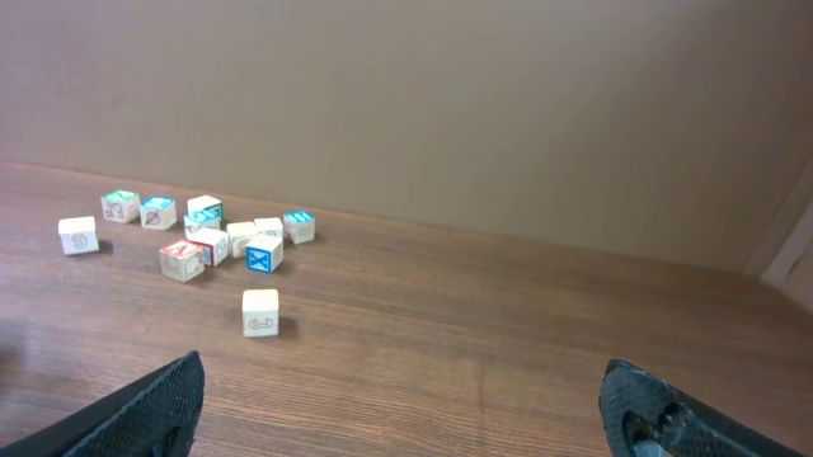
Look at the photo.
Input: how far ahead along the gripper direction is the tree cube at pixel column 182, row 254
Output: 0.297m
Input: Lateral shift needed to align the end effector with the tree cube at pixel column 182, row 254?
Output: left by 0.228m
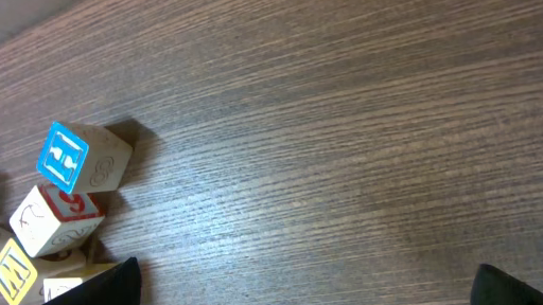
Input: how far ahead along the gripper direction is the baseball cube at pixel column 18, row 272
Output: 0.071m
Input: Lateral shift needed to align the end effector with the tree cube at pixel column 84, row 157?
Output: left by 0.116m
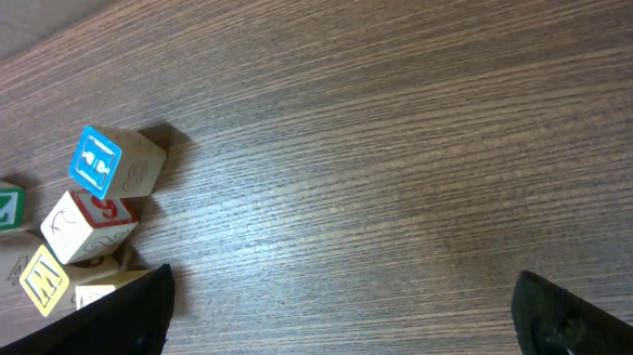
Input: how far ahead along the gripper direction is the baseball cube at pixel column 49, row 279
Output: 0.071m
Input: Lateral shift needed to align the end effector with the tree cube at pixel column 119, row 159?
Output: left by 0.115m
